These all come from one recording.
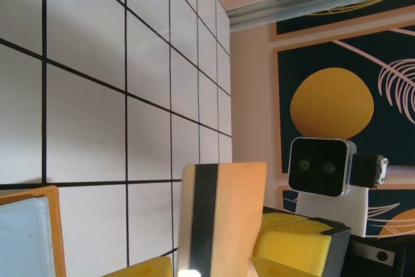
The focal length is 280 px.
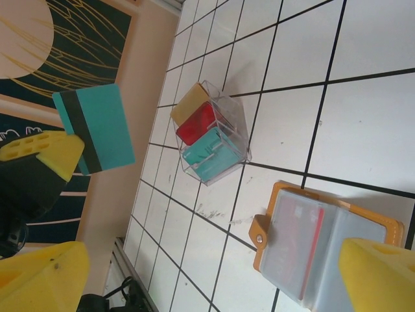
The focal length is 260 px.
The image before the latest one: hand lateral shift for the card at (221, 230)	right 0.5 cm
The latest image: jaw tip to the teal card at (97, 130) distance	18.6 cm
